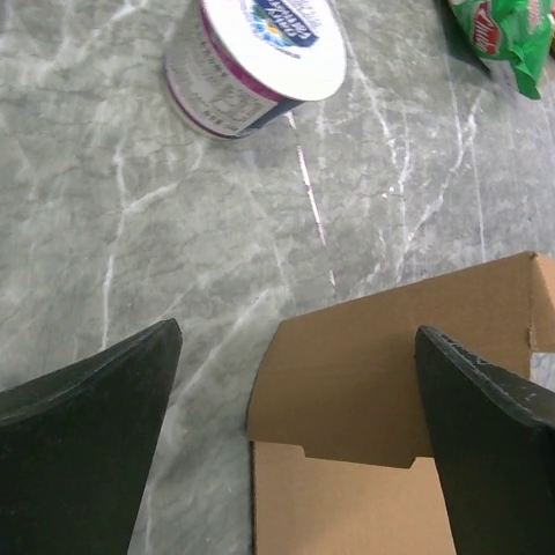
Query: Considering the green chip bag at (508, 31) and the paper box at (346, 474), which is closer to the gripper's fingertip position?
1: the green chip bag
2: the paper box
Result: 2
Query: Would a robot that picked up the yogurt cup at (246, 60) and carried it to the green chip bag at (508, 31) need to move it farther from the camera or closer to the camera?
1: closer
2: farther
Result: 2
Query: Moving the yogurt cup at (246, 60) horizontally to reach the paper box at (346, 474): right or left?
1: right
2: left
Result: 1
Query: Toward the paper box at (346, 474), does the yogurt cup at (246, 60) need to move up or down in the image?
1: down
2: up
Result: 1
